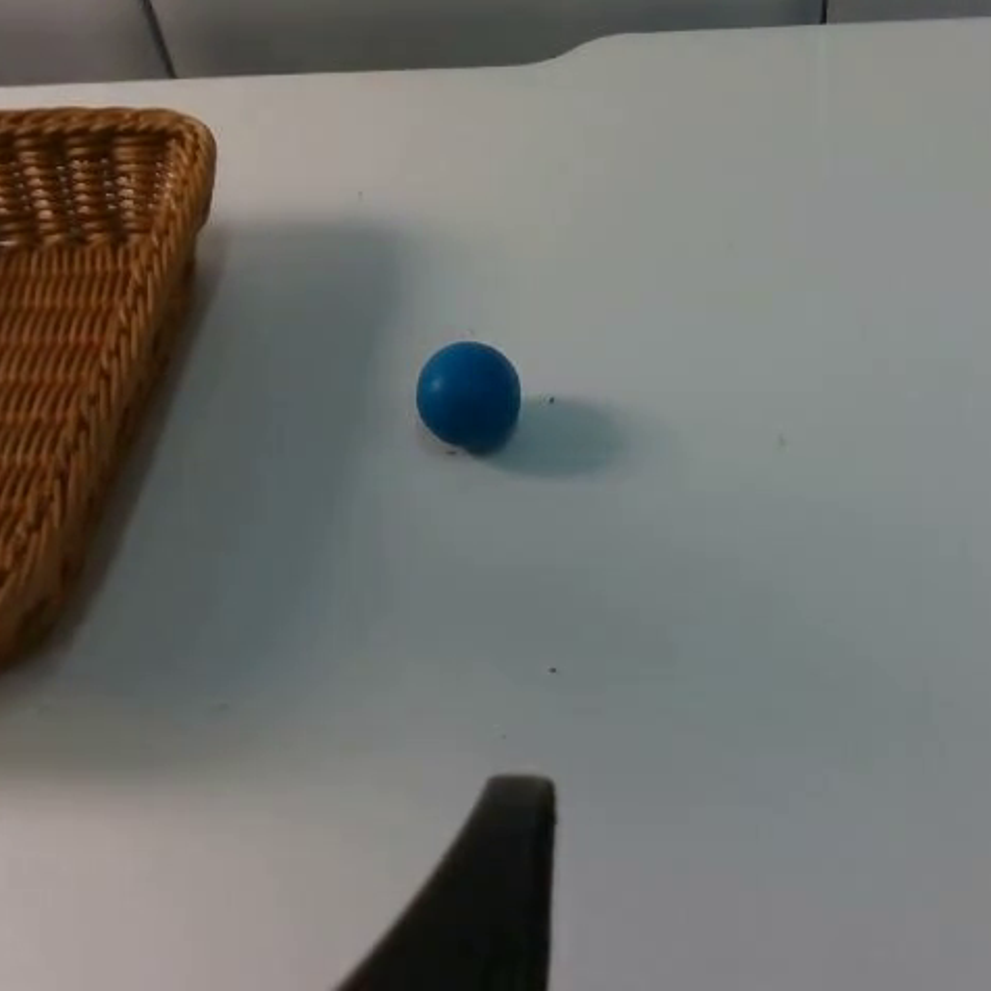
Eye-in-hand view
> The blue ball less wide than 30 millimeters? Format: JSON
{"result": false}
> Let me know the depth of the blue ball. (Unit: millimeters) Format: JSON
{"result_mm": 501}
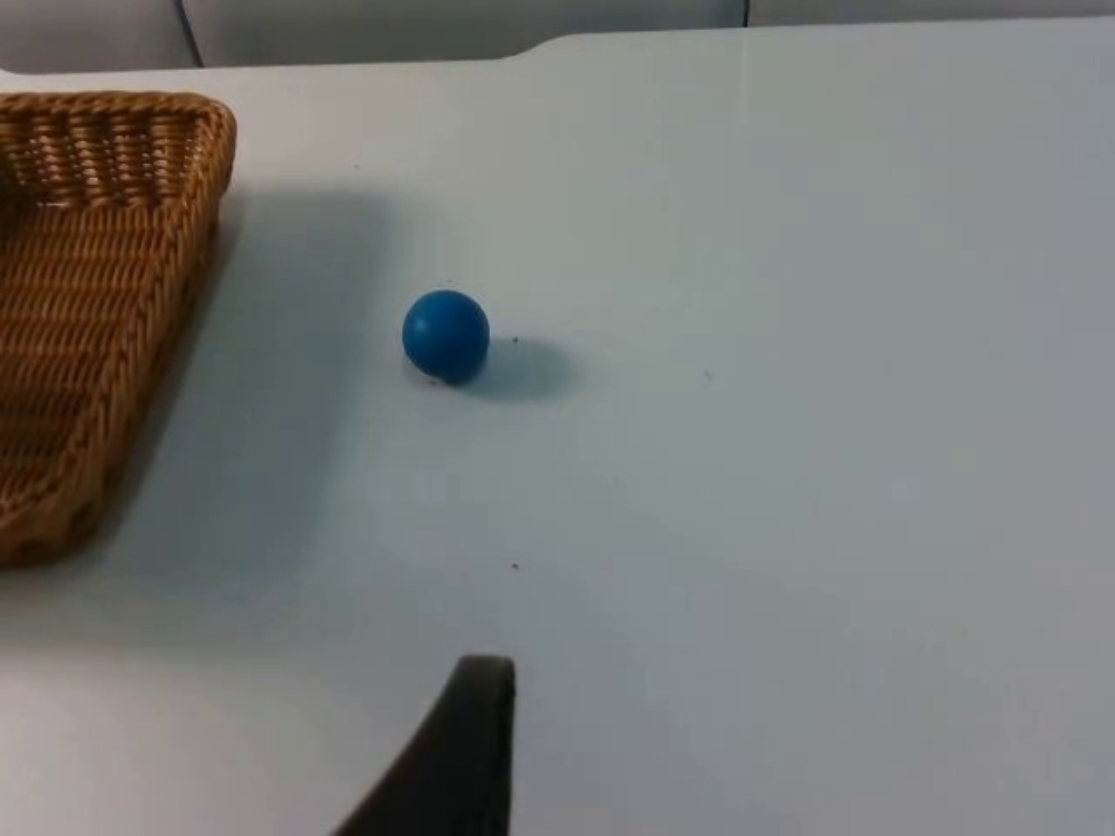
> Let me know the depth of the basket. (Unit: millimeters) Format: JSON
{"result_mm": 604}
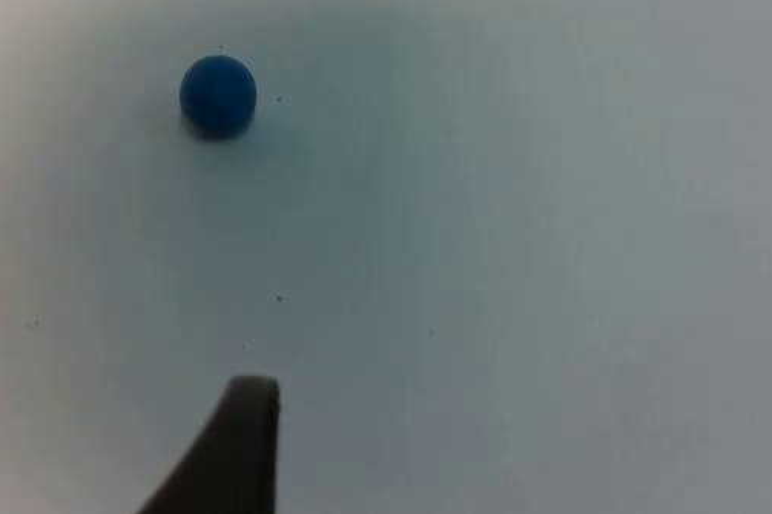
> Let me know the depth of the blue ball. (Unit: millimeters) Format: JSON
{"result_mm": 500}
